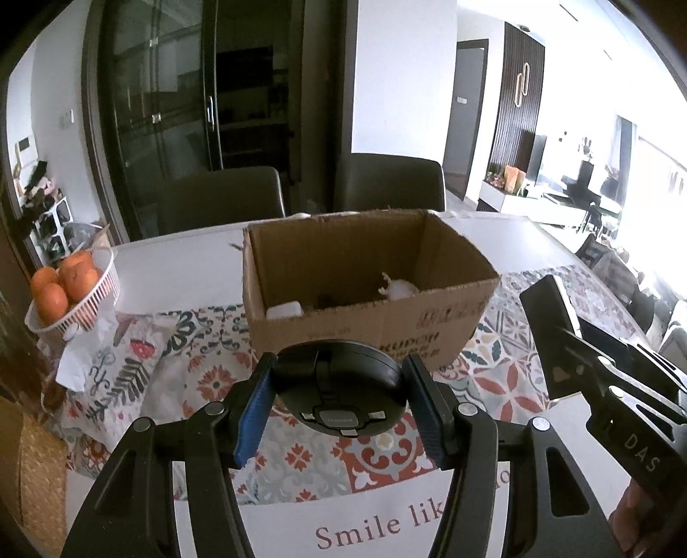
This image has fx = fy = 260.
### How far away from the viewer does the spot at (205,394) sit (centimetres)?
27.7

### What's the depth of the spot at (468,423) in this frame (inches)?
2.7

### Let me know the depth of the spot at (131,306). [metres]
0.377

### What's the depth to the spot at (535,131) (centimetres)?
196.5

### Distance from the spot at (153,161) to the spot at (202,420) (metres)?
1.715

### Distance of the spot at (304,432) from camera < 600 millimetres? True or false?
True

